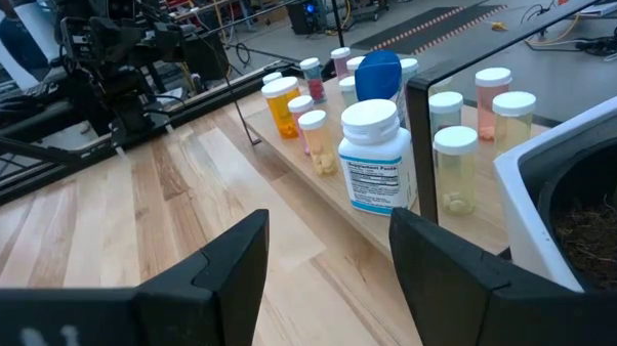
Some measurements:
How far ahead, along the approach direction, is the white-labelled bottle from the gripper fingers? (in millimeters) Roughly is fine. approximately 123 millimetres
For the next grasp on the white-labelled bottle, shift left or shift right? right
